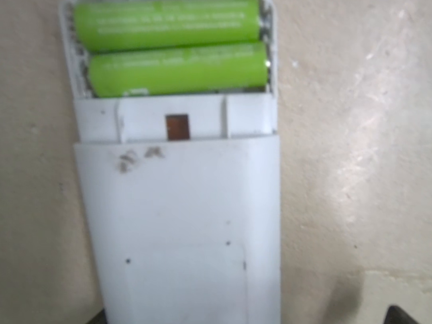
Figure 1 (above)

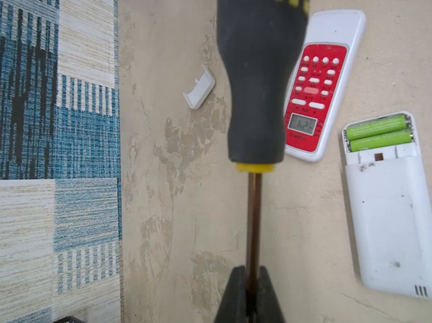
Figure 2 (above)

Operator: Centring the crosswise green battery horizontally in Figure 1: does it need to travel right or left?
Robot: right
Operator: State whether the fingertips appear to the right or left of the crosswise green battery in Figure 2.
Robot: left
